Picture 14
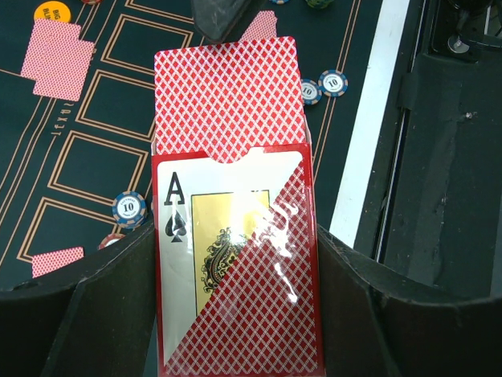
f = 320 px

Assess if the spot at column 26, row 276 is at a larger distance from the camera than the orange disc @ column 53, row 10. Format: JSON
{"answer": false}
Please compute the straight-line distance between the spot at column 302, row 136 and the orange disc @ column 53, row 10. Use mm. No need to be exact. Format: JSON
{"answer_mm": 488}
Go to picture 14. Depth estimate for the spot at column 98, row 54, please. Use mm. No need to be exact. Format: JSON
{"answer_mm": 431}
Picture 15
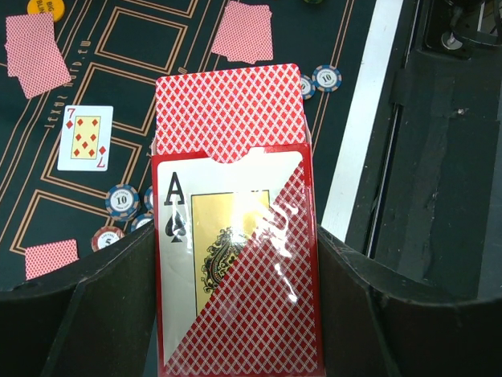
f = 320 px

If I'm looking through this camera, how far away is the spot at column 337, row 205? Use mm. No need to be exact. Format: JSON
{"answer_mm": 402}
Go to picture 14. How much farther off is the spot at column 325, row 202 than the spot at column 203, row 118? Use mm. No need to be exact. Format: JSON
{"answer_mm": 265}
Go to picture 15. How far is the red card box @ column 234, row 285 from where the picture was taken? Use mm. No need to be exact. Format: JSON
{"answer_mm": 123}
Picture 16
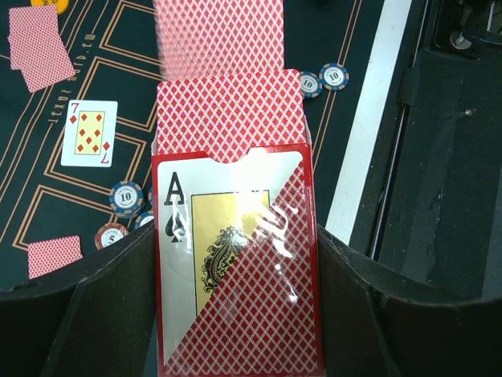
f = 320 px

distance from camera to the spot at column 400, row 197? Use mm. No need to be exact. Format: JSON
{"answer_mm": 404}
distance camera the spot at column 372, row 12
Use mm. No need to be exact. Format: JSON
{"answer_mm": 451}
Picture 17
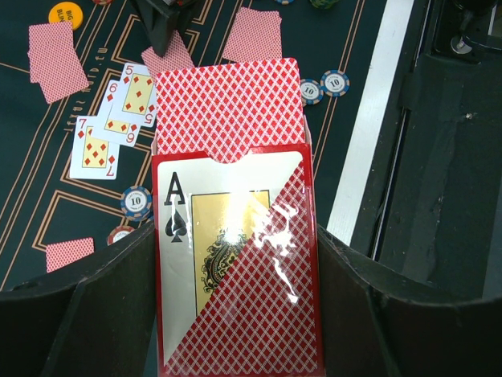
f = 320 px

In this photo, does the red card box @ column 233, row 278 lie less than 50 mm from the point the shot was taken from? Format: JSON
{"answer": false}
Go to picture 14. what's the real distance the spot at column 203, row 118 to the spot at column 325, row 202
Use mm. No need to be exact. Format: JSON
{"answer_mm": 292}
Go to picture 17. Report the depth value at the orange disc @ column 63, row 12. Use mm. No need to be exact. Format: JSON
{"answer_mm": 459}
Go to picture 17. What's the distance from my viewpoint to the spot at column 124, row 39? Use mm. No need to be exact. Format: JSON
{"answer_mm": 453}
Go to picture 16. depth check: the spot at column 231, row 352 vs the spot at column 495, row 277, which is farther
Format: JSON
{"answer": "spot at column 495, row 277"}
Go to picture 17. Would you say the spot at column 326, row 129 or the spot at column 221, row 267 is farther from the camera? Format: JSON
{"answer": "spot at column 326, row 129"}
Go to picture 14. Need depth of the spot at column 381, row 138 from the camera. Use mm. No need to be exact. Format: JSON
{"answer_mm": 421}
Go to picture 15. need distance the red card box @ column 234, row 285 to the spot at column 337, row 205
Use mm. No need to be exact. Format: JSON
{"answer_mm": 303}
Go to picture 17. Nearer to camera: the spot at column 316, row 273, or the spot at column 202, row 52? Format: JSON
{"answer": "spot at column 316, row 273"}
